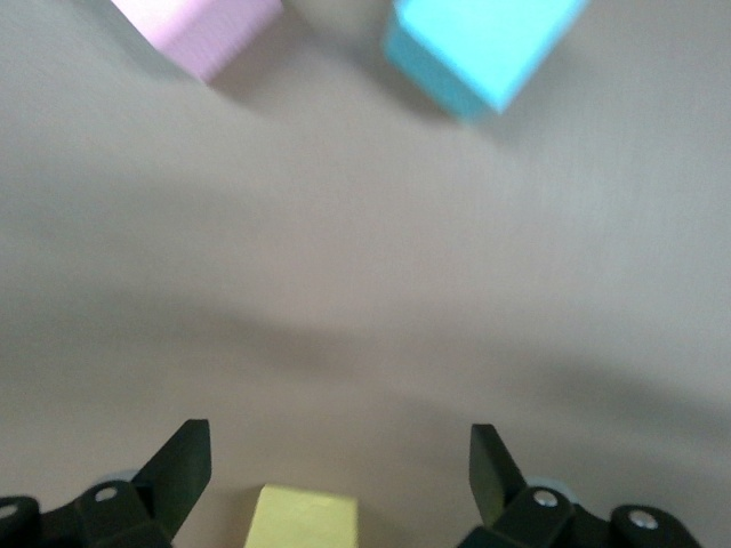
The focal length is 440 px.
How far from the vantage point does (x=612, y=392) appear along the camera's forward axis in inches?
11.15

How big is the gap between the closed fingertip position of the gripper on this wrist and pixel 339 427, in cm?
12.1

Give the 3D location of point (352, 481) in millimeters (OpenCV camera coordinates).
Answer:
(-11, 133, 289)

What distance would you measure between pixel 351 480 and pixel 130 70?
0.27 metres

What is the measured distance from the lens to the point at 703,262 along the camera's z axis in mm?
267

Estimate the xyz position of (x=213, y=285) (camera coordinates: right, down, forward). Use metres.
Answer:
(-0.091, 0.004, 0.258)

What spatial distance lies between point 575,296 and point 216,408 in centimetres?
23.1

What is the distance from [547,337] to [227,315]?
7.68 inches

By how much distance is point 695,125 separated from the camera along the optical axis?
250 mm

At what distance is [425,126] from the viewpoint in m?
0.24

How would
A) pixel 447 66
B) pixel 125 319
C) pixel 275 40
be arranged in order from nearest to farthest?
pixel 447 66 → pixel 275 40 → pixel 125 319

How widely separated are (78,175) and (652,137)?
32.3cm

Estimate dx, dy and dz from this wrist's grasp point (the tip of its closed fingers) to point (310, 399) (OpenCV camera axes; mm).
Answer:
(-26, 13, 111)

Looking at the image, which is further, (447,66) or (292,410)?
(292,410)

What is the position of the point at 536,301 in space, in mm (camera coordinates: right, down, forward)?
(102, 14, 268)

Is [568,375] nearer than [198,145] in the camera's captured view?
No

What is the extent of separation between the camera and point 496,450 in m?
0.13

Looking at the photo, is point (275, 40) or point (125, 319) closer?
point (275, 40)

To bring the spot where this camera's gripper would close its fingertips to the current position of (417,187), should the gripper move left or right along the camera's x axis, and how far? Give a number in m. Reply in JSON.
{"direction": "right", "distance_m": 0.038}

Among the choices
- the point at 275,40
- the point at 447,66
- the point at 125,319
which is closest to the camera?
the point at 447,66

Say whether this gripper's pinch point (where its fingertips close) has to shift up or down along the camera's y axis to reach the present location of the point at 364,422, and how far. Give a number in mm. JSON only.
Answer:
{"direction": "down", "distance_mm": 29}

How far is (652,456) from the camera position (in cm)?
29.4

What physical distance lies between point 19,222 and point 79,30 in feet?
0.36

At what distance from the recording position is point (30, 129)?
0.24 m

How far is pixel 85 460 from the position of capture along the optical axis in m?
0.28

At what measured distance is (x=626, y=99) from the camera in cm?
24.6

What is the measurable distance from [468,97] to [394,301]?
119mm
